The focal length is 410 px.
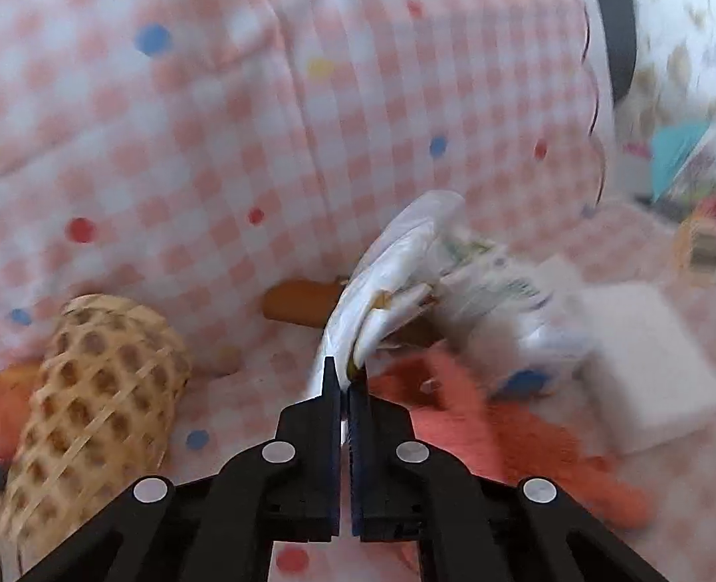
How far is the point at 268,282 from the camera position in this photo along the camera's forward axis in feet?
0.810

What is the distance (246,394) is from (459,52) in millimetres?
257

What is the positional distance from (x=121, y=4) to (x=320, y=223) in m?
0.170

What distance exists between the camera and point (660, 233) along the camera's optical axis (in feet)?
0.991

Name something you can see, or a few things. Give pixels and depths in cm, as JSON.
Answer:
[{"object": "woven cone basket", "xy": [98, 395], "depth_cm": 15.3}, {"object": "white block", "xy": [651, 368], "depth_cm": 16.9}, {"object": "crumpled white wrapper", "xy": [391, 269], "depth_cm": 11.9}, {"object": "orange fuzzy cloth", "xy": [504, 428], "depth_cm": 15.6}, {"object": "pink checked cloth", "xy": [204, 116], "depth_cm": 17.1}]

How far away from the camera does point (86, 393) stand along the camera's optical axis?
0.493ft

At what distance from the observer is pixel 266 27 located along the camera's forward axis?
0.169 metres

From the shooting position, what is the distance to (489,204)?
0.310 m

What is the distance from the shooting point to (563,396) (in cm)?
20.1

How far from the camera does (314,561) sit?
0.484 ft

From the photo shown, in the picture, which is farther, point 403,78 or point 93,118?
point 403,78

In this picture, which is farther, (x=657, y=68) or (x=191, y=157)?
(x=657, y=68)

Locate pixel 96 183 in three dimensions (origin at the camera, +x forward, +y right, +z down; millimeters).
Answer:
(161, -124, -49)

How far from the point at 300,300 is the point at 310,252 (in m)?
0.032

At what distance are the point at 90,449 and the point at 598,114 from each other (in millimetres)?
447

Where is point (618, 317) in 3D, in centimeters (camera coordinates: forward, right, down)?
(19.8, 14.7, 1.7)

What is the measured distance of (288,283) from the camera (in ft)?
0.834

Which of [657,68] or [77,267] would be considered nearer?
[77,267]
